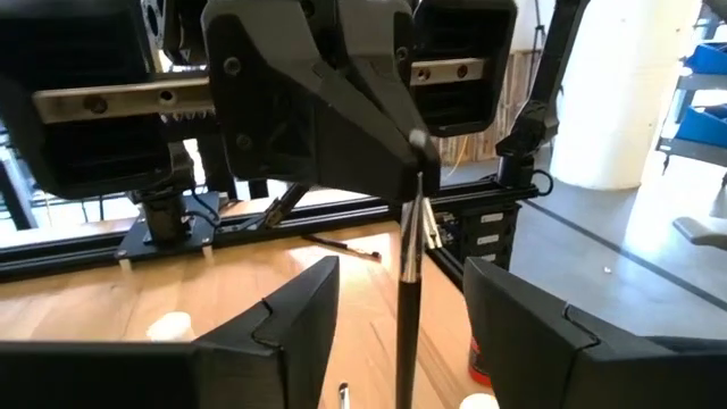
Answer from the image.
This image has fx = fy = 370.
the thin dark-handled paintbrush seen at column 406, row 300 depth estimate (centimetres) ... 9.9
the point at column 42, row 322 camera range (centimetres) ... 40.8
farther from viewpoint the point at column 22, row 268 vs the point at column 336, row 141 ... point at column 22, row 268
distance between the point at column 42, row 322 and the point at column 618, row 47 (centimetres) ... 342.5
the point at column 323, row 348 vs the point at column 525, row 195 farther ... point at column 525, row 195
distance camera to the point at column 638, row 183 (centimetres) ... 304.9
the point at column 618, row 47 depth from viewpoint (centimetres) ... 267.2
